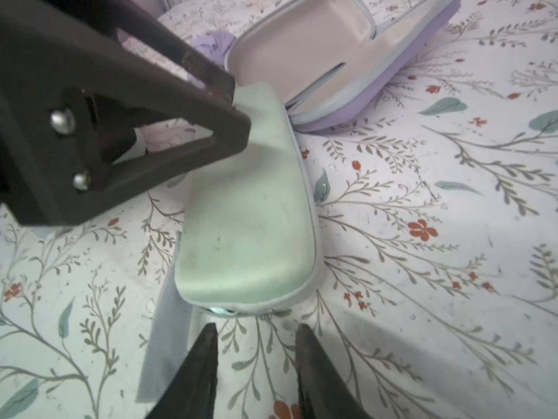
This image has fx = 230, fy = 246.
I'd like the distance from the camera to the point at 278,186. Answer: It's 13.8 cm away.
What is the distance between the camera and the point at 20,182? Answer: Approximately 7.0 cm.
what's the real distance the point at 20,182 to the point at 278,186 Answer: The distance is about 11.0 cm.
Please compute the straight-line distance between the point at 470,305 and the point at 282,126. Answer: Estimated: 14.3 cm.
